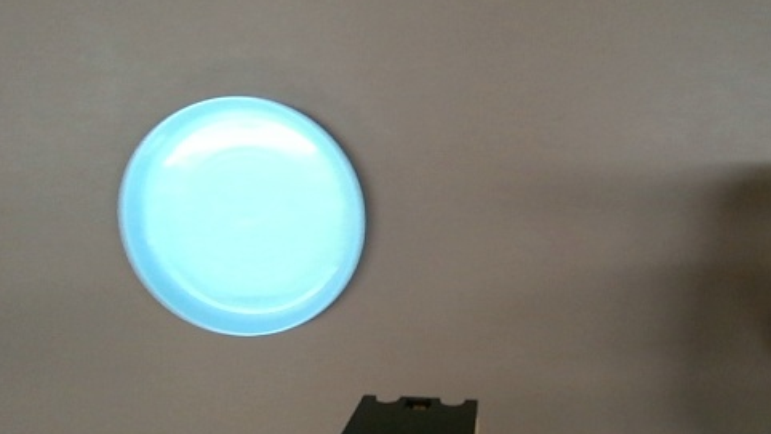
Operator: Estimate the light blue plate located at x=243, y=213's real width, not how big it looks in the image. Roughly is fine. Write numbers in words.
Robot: one hundred eighty-nine millimetres
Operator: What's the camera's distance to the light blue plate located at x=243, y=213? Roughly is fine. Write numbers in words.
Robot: four hundred ninety-three millimetres
